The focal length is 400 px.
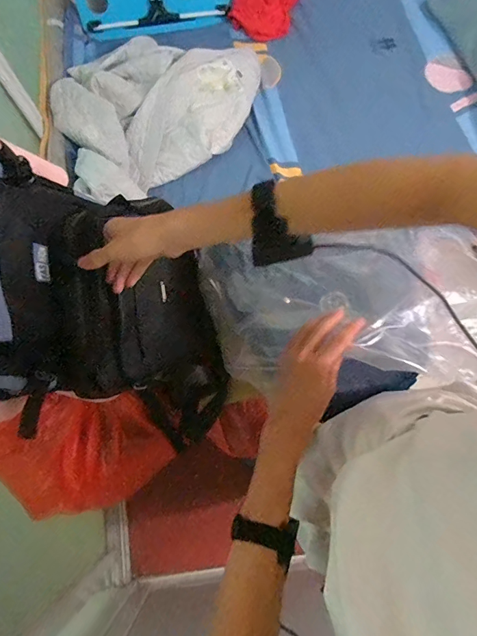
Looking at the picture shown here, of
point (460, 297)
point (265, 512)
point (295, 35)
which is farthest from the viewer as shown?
point (295, 35)

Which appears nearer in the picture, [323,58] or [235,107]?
[235,107]

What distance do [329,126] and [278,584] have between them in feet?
5.76

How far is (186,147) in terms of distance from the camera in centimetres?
126.0

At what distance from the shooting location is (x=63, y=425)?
0.71 meters

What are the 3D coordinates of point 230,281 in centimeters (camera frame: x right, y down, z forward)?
(-1.4, -6.5, 67.1)

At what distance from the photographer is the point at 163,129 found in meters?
1.23

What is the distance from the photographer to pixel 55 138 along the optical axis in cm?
117.3

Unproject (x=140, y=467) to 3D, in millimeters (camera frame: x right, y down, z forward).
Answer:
(-187, 280, 764)

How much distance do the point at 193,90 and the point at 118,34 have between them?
1.865 ft

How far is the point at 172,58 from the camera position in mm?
1255

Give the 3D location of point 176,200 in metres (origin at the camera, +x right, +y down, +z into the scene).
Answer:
(-0.207, -0.392, 1.273)

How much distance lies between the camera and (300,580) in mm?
740

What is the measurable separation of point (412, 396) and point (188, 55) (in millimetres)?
1206

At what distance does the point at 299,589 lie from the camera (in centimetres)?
73.2

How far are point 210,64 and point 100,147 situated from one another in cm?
44.9

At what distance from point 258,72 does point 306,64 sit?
1.156 ft

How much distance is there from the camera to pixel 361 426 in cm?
53.5

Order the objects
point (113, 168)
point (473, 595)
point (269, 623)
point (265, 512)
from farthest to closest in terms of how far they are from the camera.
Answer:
1. point (113, 168)
2. point (265, 512)
3. point (269, 623)
4. point (473, 595)

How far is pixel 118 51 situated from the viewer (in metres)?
1.25

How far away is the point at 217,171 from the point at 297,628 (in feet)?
3.86

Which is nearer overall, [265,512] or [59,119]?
[265,512]

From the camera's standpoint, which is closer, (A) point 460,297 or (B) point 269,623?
(B) point 269,623
